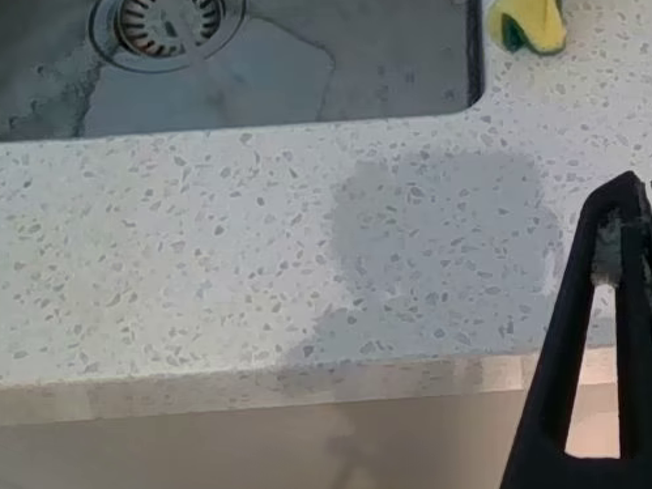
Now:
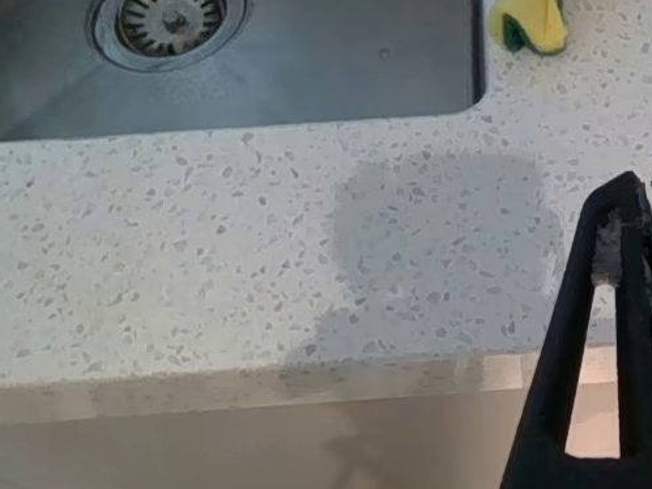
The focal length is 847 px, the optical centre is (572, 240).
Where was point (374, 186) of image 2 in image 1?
[372, 186]
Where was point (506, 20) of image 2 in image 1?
[504, 19]
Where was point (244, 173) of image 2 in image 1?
[242, 173]
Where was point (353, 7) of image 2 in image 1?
[352, 6]
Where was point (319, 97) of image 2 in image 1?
[318, 97]
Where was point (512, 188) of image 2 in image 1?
[511, 189]
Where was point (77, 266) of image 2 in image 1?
[75, 266]
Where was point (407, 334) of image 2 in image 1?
[405, 334]
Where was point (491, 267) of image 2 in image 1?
[490, 268]
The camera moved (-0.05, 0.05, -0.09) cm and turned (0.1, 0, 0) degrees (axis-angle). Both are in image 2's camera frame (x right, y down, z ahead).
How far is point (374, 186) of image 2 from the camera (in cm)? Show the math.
Same point in image 1: (372, 186)
Lens distortion: small
Without the rotation = (372, 186) rotated by (-0.1, 0, 0) degrees = (372, 187)
Parallax in x = 372 − 374 = -2 px, too small to triangulate
Depth ≈ 32.1 cm
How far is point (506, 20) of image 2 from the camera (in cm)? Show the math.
Same point in image 1: (504, 19)
Lens distortion: small
Without the rotation = (504, 19) rotated by (-0.1, 0, 0) degrees = (504, 21)
Parallax in x = 504 − 506 = -2 px, too small to triangulate
Depth ≈ 34.2 cm
